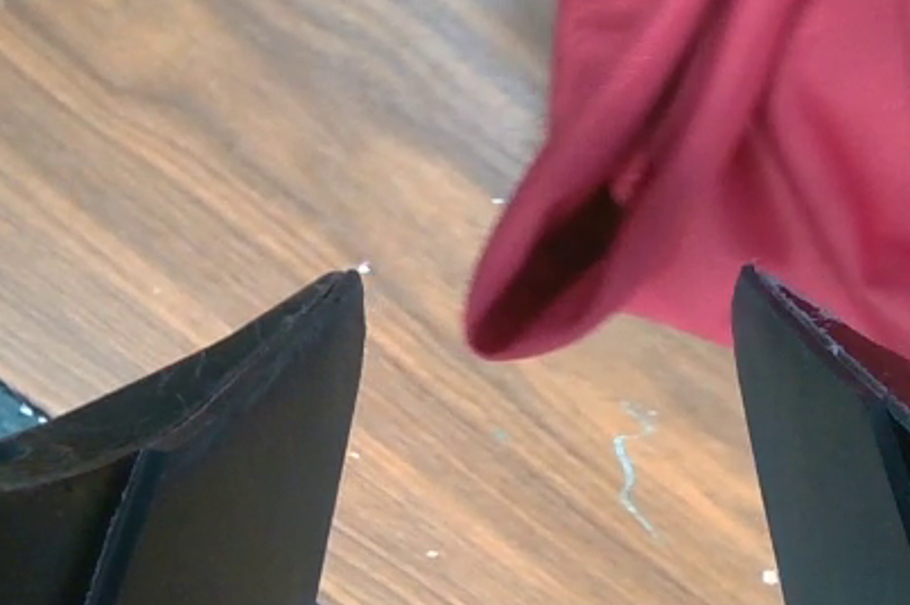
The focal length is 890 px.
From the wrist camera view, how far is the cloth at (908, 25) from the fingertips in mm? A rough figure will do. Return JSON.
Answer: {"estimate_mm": 85}
